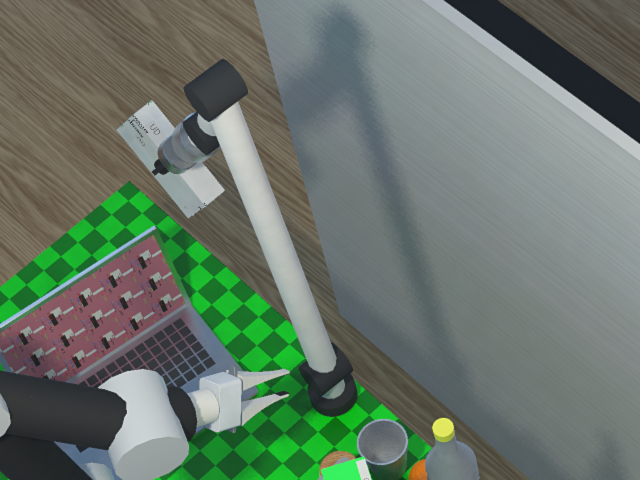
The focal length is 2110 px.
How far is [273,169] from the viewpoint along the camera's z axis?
15.704 ft

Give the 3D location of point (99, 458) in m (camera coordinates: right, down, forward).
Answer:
(-0.354, 0.351, 3.387)

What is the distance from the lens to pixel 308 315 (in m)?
3.178

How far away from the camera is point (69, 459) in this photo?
10.146 feet

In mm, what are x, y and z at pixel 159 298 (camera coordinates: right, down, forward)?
(-264, 96, 3472)

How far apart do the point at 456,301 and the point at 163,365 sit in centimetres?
67.1

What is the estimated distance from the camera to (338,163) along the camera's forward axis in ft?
12.750

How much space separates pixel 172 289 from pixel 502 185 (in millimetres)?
575

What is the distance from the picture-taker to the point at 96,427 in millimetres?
2884

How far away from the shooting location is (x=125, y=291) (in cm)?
342.1

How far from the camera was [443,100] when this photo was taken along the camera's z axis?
3.291 m

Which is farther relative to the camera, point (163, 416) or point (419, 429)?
point (419, 429)

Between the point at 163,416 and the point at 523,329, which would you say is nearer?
the point at 163,416

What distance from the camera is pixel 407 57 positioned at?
3287 millimetres

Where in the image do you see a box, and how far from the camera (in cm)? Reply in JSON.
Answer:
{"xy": [146, 146], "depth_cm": 326.0}

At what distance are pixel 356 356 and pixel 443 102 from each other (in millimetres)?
1287

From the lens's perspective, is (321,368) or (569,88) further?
(569,88)

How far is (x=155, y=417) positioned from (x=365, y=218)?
45.66 inches
